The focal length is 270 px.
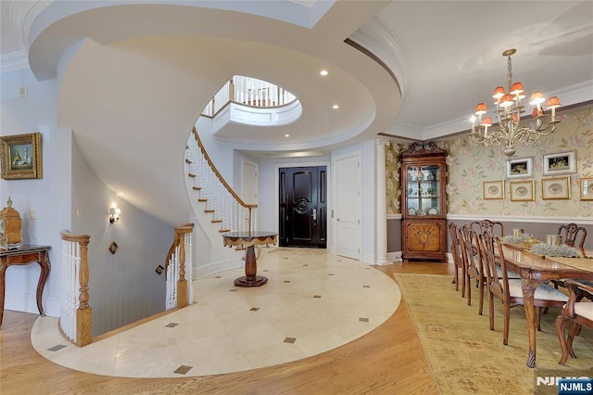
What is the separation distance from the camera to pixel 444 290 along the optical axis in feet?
12.8

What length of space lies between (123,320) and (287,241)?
430 centimetres

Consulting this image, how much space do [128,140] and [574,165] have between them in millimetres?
6314

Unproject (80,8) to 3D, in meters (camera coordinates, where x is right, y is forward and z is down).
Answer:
(-1.52, 1.93, -1.33)

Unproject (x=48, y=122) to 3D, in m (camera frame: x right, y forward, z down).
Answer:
(-2.90, 3.21, -0.87)

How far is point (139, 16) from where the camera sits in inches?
75.8

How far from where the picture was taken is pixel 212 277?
15.0 ft

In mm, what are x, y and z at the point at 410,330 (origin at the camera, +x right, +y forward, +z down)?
(1135, 2713, 1319)

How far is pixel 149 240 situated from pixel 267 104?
3.68 metres

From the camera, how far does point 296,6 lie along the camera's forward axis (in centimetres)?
198

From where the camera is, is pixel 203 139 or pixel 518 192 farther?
pixel 203 139

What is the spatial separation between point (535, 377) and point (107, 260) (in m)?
4.91

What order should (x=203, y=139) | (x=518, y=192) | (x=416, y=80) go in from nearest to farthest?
(x=416, y=80) < (x=518, y=192) < (x=203, y=139)

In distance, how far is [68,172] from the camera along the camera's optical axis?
3.02 metres

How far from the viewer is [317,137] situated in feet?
20.4

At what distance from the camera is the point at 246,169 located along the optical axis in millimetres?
7086

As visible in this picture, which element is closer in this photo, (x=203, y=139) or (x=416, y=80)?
(x=416, y=80)

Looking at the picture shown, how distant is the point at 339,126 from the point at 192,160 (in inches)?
112

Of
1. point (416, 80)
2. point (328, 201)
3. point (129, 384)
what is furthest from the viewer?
point (328, 201)

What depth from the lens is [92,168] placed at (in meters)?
3.45

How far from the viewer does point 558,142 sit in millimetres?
4348

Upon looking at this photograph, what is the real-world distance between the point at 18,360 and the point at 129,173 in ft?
7.23

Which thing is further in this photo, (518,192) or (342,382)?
(518,192)
